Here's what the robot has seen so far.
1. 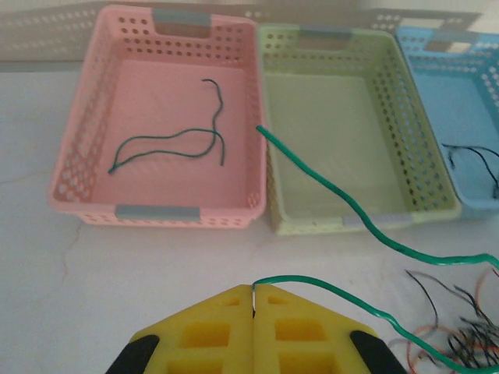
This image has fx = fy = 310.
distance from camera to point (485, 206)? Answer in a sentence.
I'd estimate 33.8 cm.
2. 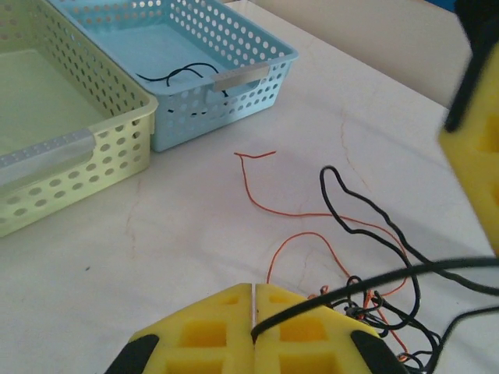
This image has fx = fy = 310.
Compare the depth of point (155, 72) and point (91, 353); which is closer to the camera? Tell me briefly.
Looks like point (91, 353).
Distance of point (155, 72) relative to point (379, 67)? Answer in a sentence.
They're about 44.5 cm apart.
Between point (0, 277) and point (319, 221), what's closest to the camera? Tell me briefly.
Going with point (0, 277).
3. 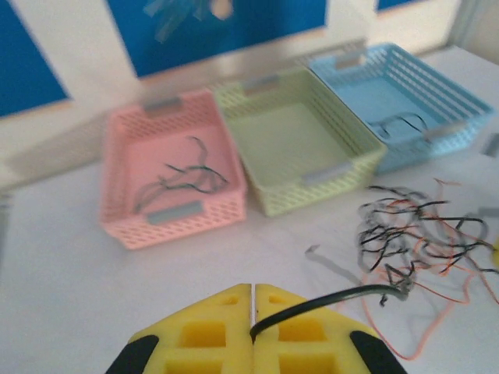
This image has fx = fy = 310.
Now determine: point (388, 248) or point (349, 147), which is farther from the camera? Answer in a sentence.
Point (349, 147) is farther.
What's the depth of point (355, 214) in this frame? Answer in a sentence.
Its depth is about 48.4 cm.
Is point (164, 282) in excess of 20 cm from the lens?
Yes.
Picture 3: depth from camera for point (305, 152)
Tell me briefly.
Roughly 58.0 cm.
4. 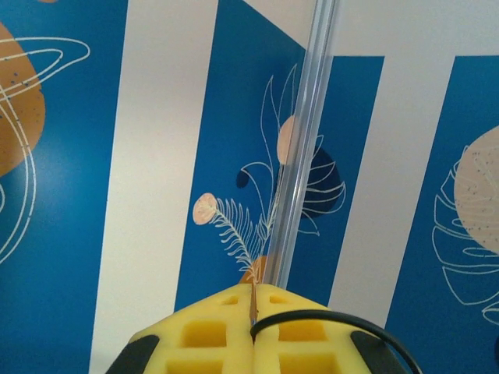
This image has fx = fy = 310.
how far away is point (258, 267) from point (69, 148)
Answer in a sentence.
My estimate is 44.8 cm.
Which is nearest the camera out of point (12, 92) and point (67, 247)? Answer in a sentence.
It looks like point (12, 92) is nearer.
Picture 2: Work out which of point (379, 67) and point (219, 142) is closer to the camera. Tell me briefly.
Point (219, 142), by the look of it.
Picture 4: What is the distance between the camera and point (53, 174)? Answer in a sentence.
It's about 28.5 cm away.
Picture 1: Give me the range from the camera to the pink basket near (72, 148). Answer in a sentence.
I'd estimate 32.3 cm.
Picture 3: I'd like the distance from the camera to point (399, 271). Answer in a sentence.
It's about 41.5 cm away.
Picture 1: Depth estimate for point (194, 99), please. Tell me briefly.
Maybe 44.9 cm.
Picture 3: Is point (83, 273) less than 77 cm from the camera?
Yes.
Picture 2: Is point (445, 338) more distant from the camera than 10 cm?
Yes.
